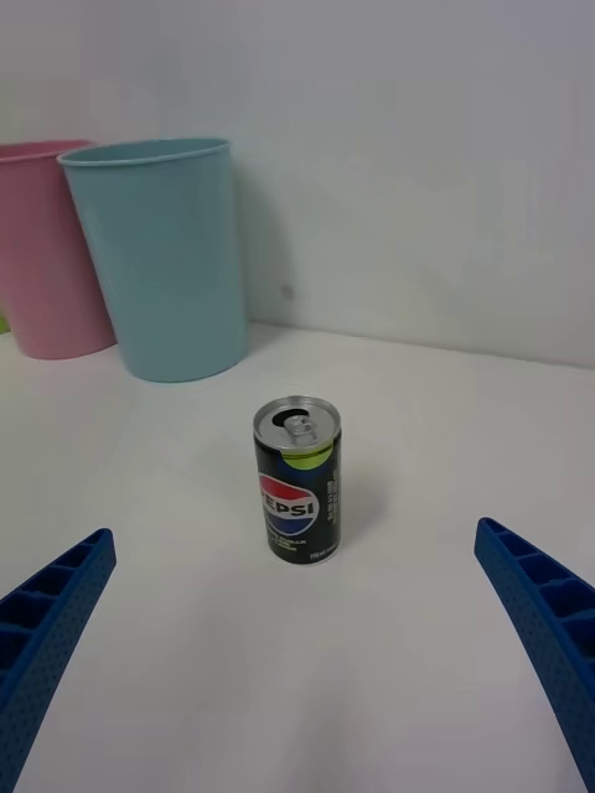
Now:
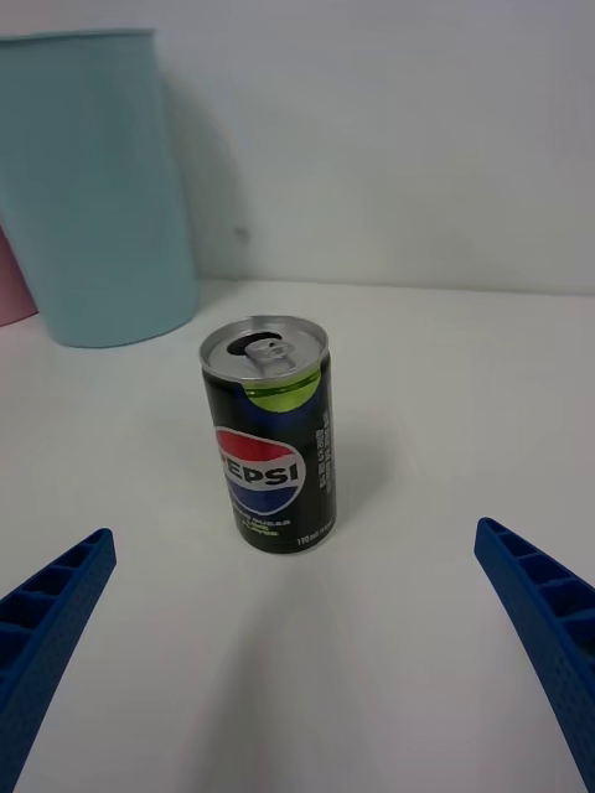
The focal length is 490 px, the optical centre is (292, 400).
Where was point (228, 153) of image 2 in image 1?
[281, 226]
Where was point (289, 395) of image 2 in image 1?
[311, 459]
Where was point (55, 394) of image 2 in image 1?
[131, 421]
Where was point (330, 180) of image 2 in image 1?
[364, 255]
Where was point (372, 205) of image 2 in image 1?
[398, 278]
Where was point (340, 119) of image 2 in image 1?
[375, 209]
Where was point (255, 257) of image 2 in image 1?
[297, 309]
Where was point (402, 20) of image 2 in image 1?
[429, 141]
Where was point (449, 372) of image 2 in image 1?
[445, 430]
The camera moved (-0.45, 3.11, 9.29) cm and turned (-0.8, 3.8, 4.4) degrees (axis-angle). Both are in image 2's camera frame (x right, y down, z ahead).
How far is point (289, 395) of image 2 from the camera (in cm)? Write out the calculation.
In image 1: (311, 459)
Lens distortion: small
Corrected for the turn = (311, 459) rotated by (0.8, -3.8, -4.4) degrees = (283, 452)
Shift in y = 452 - 395 = 57 px
Pixels from centre = 452 - 400 = 52 px
Depth = (focal length * move down - pixels from centre * move ahead) / shift = (490 * 3.11 - 52 * 9.29) / 57 = (1523.9 - 483.08) / 57 = 1040.82 / 57 = 18.3 cm
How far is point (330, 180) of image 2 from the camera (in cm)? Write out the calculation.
In image 1: (364, 255)
Lens distortion: small
Corrected for the turn = (364, 255) rotated by (0.8, -3.8, -4.4) degrees = (320, 245)
Shift in y = 245 - 180 = 65 px
Pixels from centre = 245 - 400 = -155 px
Depth = (focal length * move down - pixels from centre * move ahead) / shift = (490 * 3.11 - (-155) * 9.29) / 65 = (1523.9 - (-1439.95)) / 65 = 2963.85 / 65 = 45.6 cm
